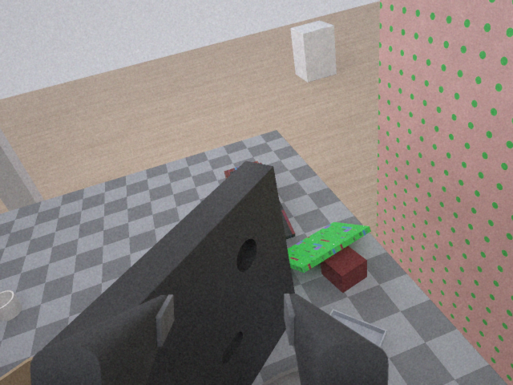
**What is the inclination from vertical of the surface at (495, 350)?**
0°.

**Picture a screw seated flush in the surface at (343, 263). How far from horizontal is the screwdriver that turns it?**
90°.

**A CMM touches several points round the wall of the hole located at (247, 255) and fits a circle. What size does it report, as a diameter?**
3.1 cm.

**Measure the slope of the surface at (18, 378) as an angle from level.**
90°.

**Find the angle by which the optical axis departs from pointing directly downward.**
55°.

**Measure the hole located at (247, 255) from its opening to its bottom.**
1.1 cm.

